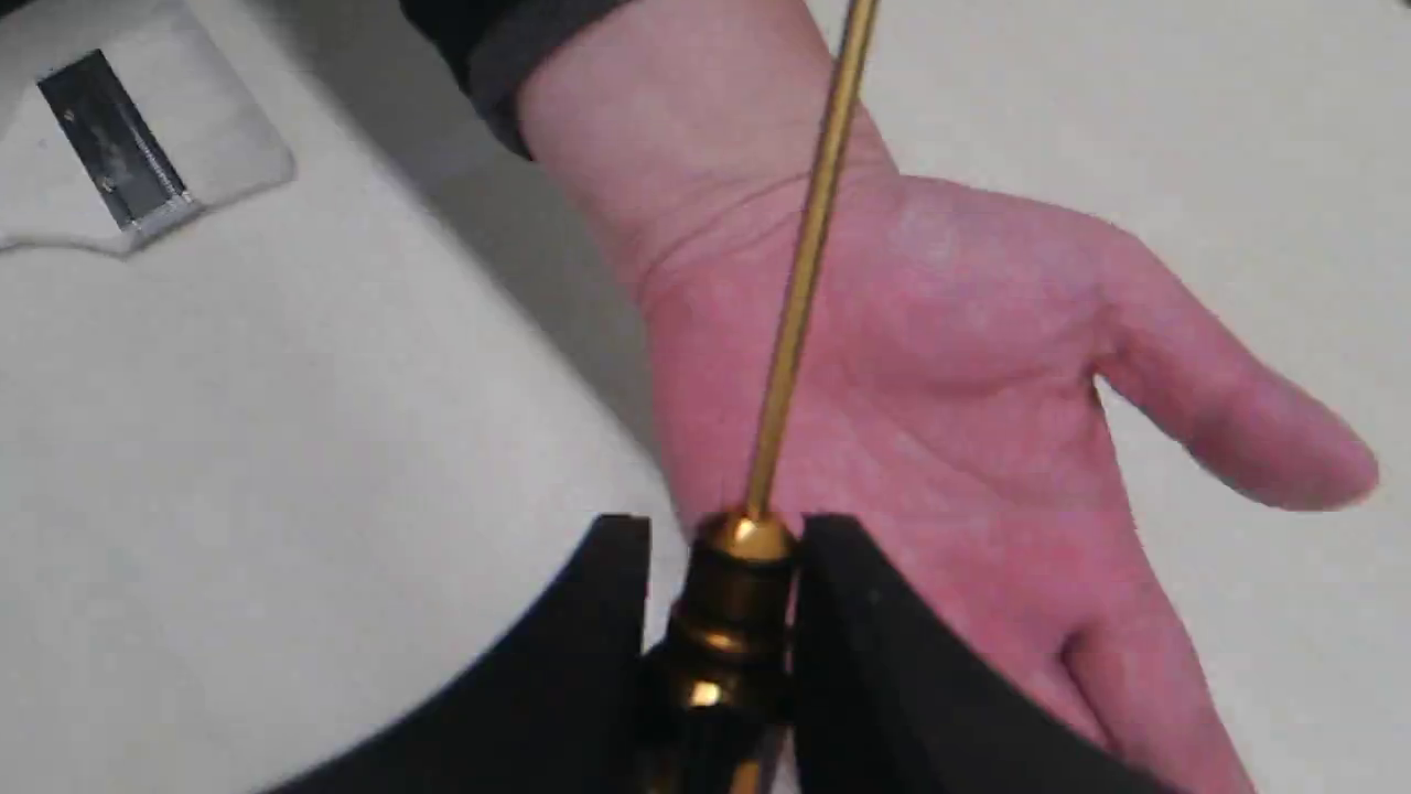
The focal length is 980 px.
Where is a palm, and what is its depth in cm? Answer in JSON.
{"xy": [937, 364], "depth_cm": 17.3}
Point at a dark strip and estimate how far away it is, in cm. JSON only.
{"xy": [111, 137], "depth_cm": 38.9}
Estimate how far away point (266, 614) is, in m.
0.32
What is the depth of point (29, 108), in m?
0.40
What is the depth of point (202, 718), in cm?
30.6
